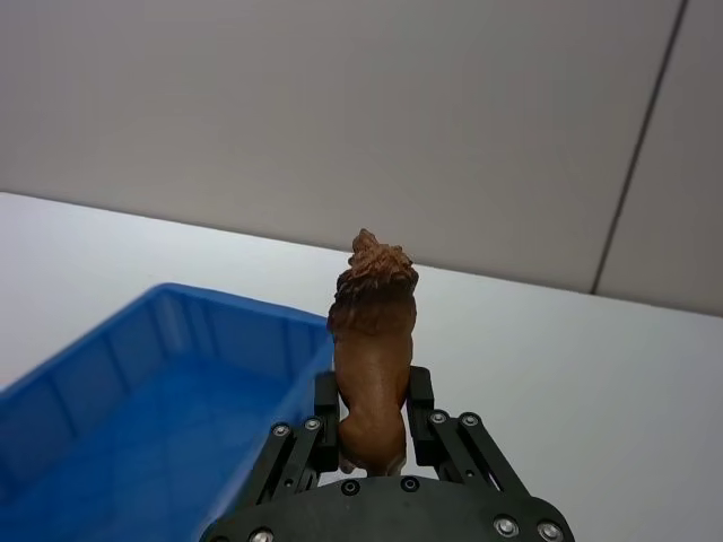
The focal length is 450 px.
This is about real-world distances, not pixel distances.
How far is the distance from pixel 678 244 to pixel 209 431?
0.479 meters

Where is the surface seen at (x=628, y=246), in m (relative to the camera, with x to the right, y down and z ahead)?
(0.286, -0.026, 0.470)

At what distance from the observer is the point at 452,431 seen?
14.2cm

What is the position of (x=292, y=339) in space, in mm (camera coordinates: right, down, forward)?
(-54, 54, 353)

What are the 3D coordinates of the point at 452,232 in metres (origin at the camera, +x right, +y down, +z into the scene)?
(0.110, -0.047, 0.530)

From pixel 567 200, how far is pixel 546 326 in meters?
0.137

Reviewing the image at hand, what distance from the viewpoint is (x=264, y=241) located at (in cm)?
61.0

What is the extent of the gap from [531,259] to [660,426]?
0.717ft

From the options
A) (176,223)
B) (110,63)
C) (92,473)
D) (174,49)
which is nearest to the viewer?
(92,473)

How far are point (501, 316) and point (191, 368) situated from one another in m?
0.308

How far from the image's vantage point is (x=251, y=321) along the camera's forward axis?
0.360 metres

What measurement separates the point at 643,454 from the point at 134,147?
0.684m

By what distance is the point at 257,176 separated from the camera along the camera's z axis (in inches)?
23.03

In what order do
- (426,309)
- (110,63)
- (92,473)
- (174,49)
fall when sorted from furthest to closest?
(110,63), (174,49), (426,309), (92,473)

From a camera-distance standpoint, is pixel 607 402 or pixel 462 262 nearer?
pixel 607 402

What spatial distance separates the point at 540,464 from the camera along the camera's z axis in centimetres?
31.9

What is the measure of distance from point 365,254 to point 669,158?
39.9cm

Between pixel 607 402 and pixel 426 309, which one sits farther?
pixel 426 309

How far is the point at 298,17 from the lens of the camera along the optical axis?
0.474 metres

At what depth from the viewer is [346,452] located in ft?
0.491

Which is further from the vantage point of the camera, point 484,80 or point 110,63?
point 110,63

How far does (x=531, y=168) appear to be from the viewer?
18.39 inches

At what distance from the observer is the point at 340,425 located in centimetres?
15.4
